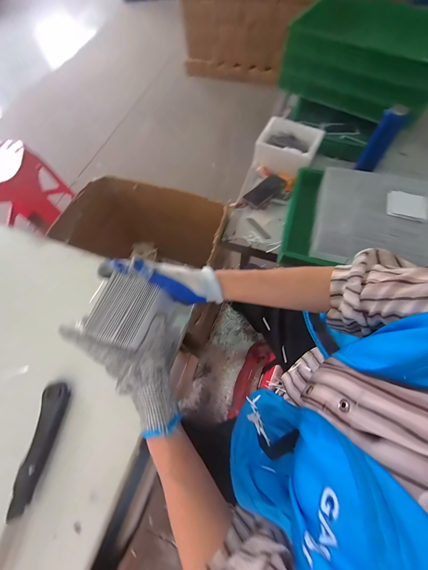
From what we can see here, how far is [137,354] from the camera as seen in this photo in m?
0.292

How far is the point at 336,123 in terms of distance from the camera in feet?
3.090

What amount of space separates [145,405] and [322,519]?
0.645 ft

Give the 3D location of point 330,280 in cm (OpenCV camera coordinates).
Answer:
(17.0, -0.6, 34.0)

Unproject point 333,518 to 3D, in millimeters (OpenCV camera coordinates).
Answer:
(98, 191, 192)

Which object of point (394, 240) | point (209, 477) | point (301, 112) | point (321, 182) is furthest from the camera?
point (301, 112)

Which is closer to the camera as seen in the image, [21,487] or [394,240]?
[21,487]

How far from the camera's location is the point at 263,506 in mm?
407

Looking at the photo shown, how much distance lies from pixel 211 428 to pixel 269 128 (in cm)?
118.3

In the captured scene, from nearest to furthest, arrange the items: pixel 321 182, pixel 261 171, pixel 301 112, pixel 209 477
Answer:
pixel 209 477
pixel 321 182
pixel 261 171
pixel 301 112

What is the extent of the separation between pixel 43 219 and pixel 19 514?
54.63 inches

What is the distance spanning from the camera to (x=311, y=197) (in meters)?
0.726

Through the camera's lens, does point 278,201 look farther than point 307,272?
Yes

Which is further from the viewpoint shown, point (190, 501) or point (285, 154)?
point (285, 154)

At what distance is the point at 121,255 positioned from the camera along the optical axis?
48.53 inches

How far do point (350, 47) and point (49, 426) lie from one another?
128.7 cm

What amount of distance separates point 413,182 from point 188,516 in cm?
95.1

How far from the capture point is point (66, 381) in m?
0.347

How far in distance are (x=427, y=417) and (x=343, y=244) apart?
522mm

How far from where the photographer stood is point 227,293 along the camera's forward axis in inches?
13.42

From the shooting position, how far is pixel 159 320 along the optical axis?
31.3 cm

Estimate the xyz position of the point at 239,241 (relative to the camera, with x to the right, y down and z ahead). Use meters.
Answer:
(0.083, -0.141, 0.754)

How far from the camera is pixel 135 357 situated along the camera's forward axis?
290mm
